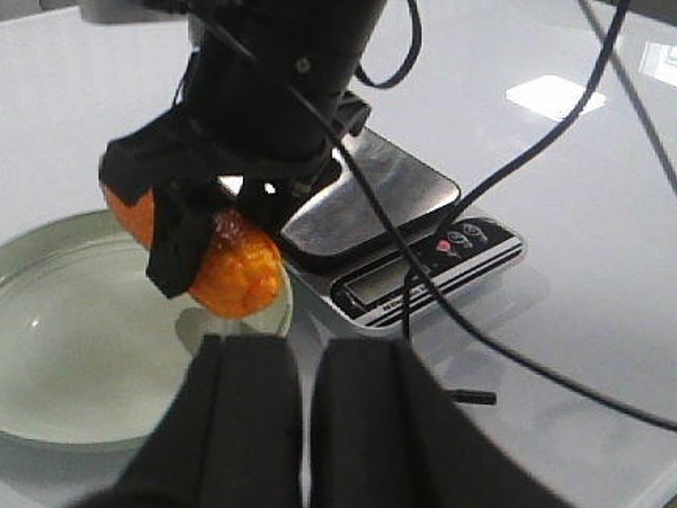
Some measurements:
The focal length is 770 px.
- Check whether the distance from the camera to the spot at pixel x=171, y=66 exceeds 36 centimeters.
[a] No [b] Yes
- [b] Yes
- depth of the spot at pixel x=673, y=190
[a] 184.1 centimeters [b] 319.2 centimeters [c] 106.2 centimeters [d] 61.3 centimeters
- [d] 61.3 centimeters
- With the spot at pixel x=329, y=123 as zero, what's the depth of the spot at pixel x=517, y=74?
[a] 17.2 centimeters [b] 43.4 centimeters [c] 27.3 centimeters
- [b] 43.4 centimeters
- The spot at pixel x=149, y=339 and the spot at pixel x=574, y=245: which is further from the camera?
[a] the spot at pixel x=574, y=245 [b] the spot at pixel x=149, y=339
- [a] the spot at pixel x=574, y=245
